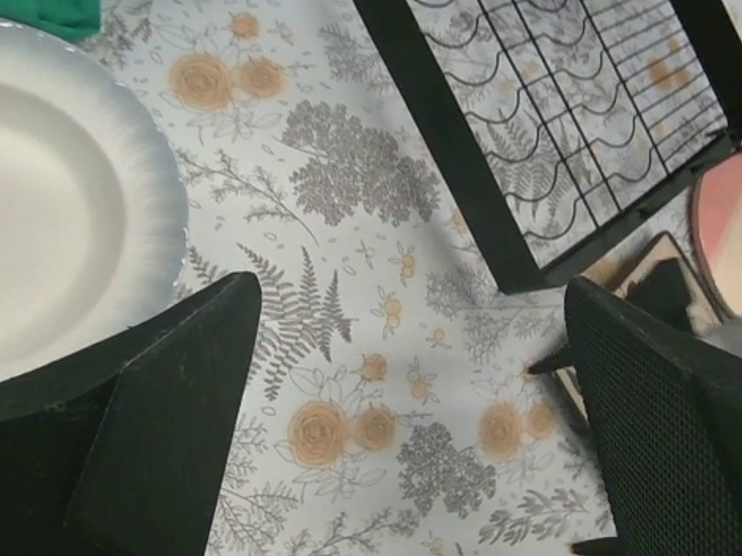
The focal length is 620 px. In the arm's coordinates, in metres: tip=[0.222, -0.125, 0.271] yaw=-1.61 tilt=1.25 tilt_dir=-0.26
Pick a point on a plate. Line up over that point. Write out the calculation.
Plate: pixel (55, 197)
Spot straight below the gripper: (164, 358)
Error right in the image: about -0.069 m
Error up in the image: about 0.083 m
Image right, in the arm's axes = (cos(yaw), sin(yaw)) = (cos(-1.61), sin(-1.61)) = (-0.039, -0.999)
Image up, in the arm's axes = (-sin(yaw), cos(yaw)) = (0.999, -0.039)
Move = error right * image right + error up * image up = -0.069 * (-0.039, -0.999) + 0.083 * (0.999, -0.039) = (0.086, 0.066) m
New position = tip + move = (0.222, -0.125) + (0.086, 0.066) = (0.308, -0.059) m
Distance to move = sqrt(0.086^2 + 0.066^2) = 0.108 m
Lined up before the move (within 0.02 m)? 0.108 >= 0.02, so no
